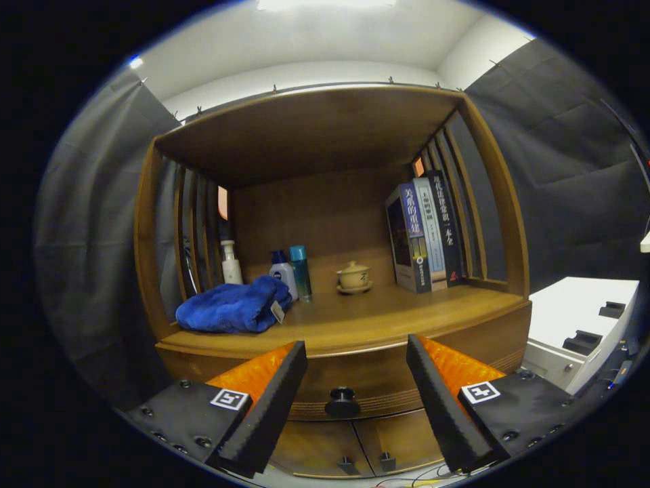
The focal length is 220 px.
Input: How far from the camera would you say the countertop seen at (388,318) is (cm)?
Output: 28.9 cm
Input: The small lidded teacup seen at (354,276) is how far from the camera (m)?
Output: 0.506 m
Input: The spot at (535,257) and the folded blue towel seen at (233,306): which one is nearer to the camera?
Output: The folded blue towel seen at (233,306)
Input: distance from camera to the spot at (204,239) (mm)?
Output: 464 mm
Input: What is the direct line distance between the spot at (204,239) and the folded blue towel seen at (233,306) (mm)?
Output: 248 mm
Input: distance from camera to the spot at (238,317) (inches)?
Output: 11.2 in
